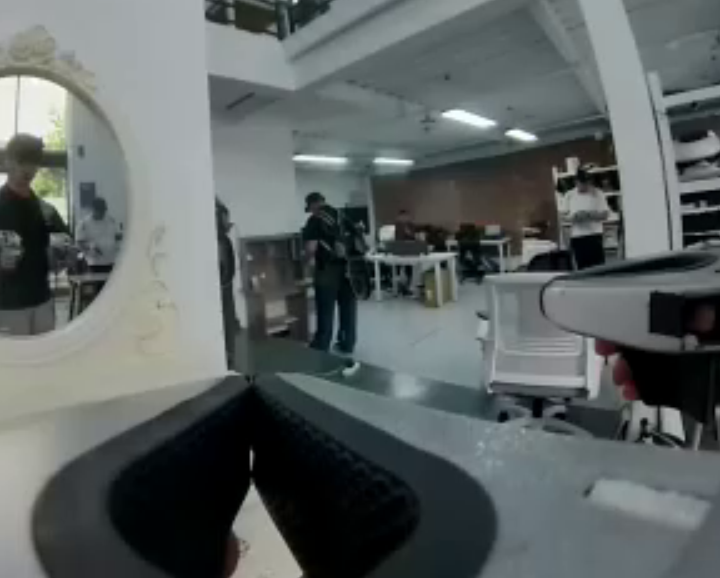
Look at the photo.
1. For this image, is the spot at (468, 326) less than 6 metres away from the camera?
Yes
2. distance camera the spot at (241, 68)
2.52 metres
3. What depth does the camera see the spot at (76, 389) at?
0.68 metres
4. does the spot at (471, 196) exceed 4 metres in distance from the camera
Yes
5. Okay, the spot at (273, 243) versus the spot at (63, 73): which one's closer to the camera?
The spot at (63, 73)
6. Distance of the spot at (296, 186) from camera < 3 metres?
No
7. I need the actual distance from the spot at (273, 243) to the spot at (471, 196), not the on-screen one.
3.54 metres
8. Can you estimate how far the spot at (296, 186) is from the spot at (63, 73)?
4.41 metres
